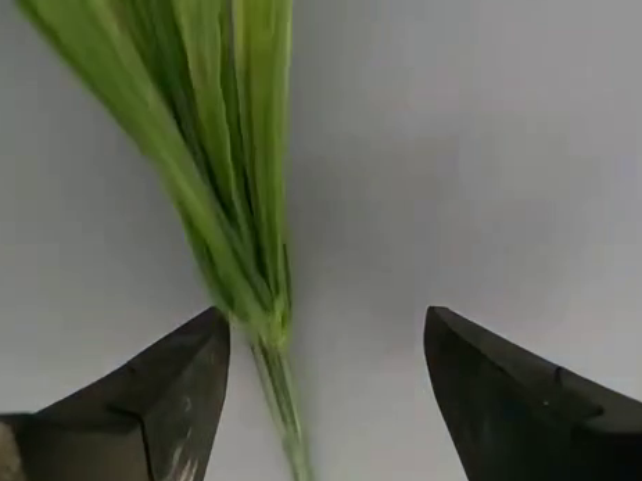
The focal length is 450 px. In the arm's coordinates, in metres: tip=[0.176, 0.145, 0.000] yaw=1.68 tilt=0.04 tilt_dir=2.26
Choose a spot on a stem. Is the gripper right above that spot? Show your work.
Stem: pixel (271, 354)
Going straight down, the gripper lands at: (331, 326)
Offset right in the image ≈ -0.015 m
Offset up in the image ≈ -0.007 m
Image right, in the arm's axes = (cos(yaw), sin(yaw)) = (cos(1.68), sin(1.68)) = (-0.109, 0.994)
Image up, in the arm's axes = (-sin(yaw), cos(yaw)) = (-0.994, -0.109)
Move = offset right · image right + offset up · image up = -0.015 · (-0.109, 0.994) + (-0.007) · (-0.994, -0.109) = (0.009, -0.014) m
New position = tip + move = (0.176, 0.145) + (0.009, -0.014) = (0.185, 0.131) m
Length of the move = √(0.009² + (-0.014)²) = 0.017 m
Lined up (within 0.02 m)? 0.017 < 0.02, so yes
